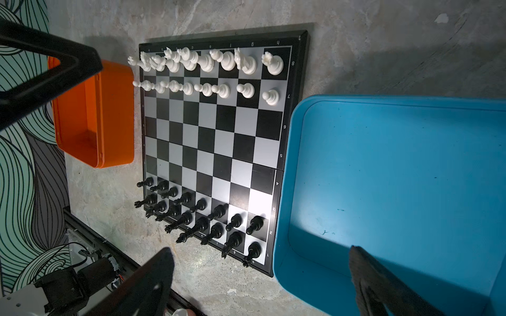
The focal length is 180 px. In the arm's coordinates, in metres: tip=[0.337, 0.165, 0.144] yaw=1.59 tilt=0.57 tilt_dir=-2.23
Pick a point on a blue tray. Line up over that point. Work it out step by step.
Blue tray: pixel (397, 178)
Where the gripper would land: (308, 187)
Offset right in the image: about 0.085 m
Offset up in the image: about 0.019 m
Image right, in the arm's axes = (cos(yaw), sin(yaw)) = (cos(1.59), sin(1.59)) = (-0.019, 1.000)
Image up, in the arm's axes = (-sin(yaw), cos(yaw)) = (-1.000, -0.019)
Move = offset right * image right + offset up * image up = 0.085 * (-0.019, 1.000) + 0.019 * (-1.000, -0.019) = (-0.021, 0.085) m
New position = tip + move = (0.337, 0.165) + (-0.021, 0.085) = (0.316, 0.250) m
Length of the move = sqrt((-0.021)^2 + 0.085^2) = 0.088 m
Lined up already (within 0.02 m)? 0.088 >= 0.02, so no
